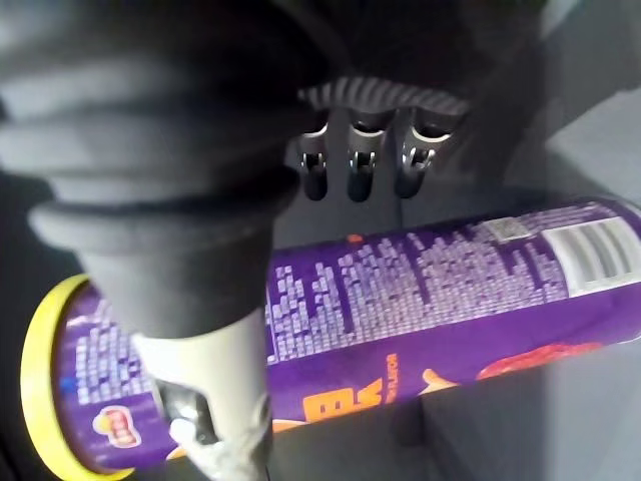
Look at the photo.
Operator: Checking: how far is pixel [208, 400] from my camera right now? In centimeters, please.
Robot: 6.7
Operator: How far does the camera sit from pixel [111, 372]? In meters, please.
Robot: 0.081
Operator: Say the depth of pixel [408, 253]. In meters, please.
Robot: 0.107
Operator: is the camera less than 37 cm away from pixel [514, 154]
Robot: yes
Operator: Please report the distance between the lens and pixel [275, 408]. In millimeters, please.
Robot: 94
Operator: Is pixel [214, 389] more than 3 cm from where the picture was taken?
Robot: yes
